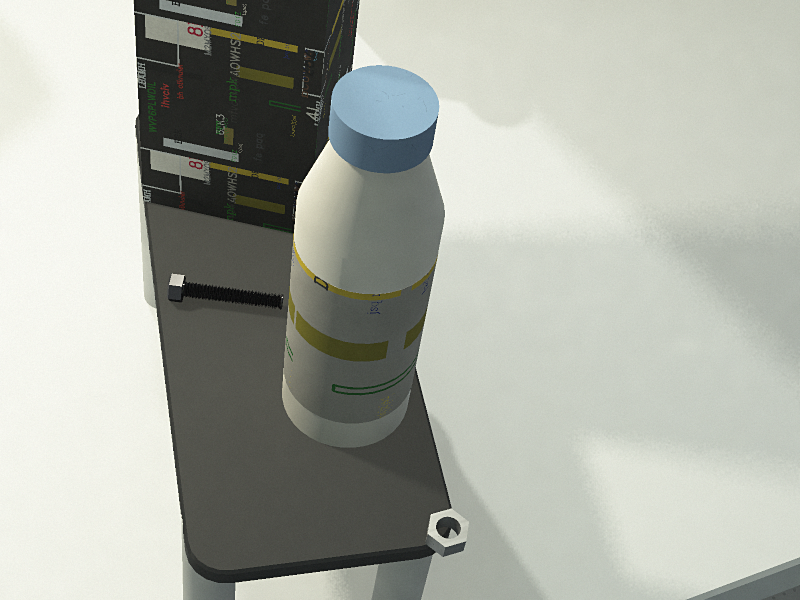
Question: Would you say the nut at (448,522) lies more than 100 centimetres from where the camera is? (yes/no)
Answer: No

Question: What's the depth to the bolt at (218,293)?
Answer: Maybe 50.7 centimetres.

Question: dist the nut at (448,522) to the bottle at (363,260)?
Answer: 10.6 centimetres or so.

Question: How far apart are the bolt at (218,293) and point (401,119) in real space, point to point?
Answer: I'd say 15.0 centimetres.

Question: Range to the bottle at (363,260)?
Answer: It's about 40.3 centimetres away.

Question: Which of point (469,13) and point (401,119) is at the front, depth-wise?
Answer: Going with point (401,119).

